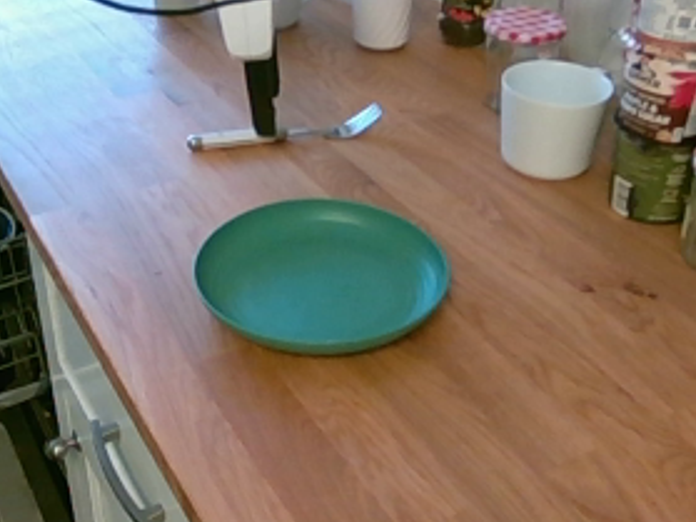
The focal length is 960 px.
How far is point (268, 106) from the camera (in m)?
0.878
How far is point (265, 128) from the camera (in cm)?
89.6
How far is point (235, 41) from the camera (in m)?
0.796
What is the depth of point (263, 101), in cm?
87.5
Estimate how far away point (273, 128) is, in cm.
89.6
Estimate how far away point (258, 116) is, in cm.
88.6
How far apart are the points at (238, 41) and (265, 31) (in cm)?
2.4
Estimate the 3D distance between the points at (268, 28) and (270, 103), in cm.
10.0
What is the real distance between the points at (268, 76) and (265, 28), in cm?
7.2
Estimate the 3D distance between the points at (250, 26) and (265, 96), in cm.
9.4
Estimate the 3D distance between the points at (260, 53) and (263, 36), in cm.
1.6
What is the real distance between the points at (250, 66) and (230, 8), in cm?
7.6
